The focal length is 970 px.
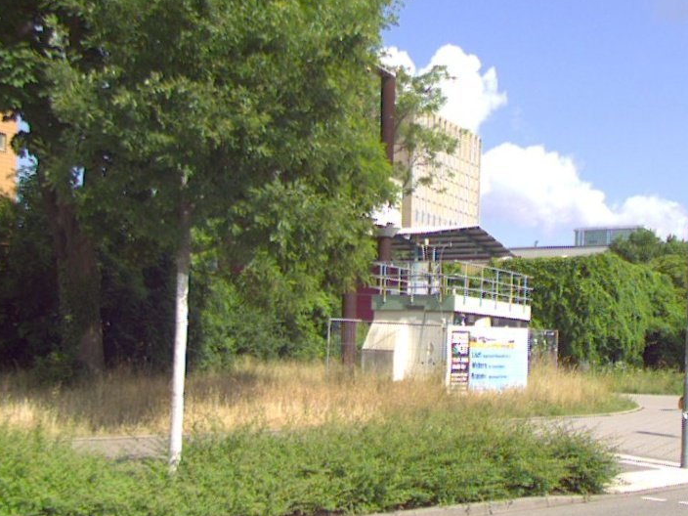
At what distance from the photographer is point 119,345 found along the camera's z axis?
2752 centimetres

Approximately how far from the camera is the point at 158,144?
27.5 feet

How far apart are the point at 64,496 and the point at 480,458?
4.84 metres

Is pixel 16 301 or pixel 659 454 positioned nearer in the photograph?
pixel 659 454

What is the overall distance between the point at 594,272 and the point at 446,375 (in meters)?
24.6

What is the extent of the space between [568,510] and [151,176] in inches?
212

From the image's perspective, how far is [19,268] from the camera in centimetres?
2326

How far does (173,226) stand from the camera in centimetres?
893

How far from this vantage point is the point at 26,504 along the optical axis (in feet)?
23.1

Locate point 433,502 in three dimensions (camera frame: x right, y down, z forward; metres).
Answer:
(0.92, 2.43, 9.81)

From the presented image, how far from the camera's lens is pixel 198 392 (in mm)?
20540

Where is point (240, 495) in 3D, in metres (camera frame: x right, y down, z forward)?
(-0.89, 1.98, 8.24)

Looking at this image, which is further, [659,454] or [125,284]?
[125,284]

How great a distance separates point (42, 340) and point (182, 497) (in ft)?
57.8

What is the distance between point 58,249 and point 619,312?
3083 centimetres

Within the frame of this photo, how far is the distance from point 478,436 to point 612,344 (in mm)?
37070

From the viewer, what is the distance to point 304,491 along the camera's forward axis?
8669 millimetres

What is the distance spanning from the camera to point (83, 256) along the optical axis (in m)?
20.5

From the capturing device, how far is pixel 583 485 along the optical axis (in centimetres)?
1129

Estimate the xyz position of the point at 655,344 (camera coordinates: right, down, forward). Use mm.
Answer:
(16006, 4333, 49754)

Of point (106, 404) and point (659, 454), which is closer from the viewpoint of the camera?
point (659, 454)

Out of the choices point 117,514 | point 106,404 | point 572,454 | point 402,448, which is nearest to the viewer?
point 117,514

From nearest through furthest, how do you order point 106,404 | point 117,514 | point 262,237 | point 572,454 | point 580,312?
point 117,514 < point 262,237 < point 572,454 < point 106,404 < point 580,312
